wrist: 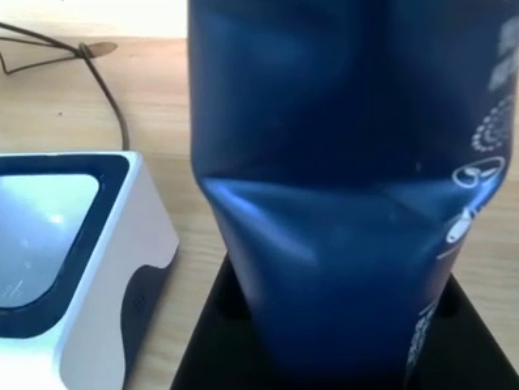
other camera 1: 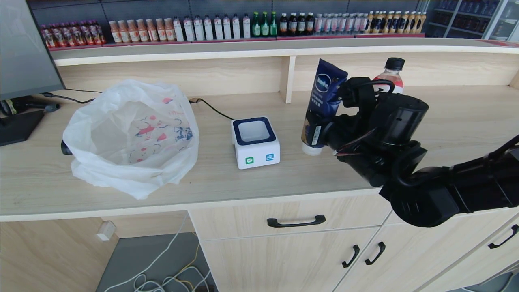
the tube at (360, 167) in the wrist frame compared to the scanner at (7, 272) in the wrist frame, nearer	the tube
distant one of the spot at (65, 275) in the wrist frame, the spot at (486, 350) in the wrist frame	the spot at (65, 275) in the wrist frame
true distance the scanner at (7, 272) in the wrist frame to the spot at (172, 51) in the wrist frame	35 cm
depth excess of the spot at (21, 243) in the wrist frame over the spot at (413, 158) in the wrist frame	13 cm
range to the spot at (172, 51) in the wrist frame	47 cm
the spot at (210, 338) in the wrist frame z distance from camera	7 cm
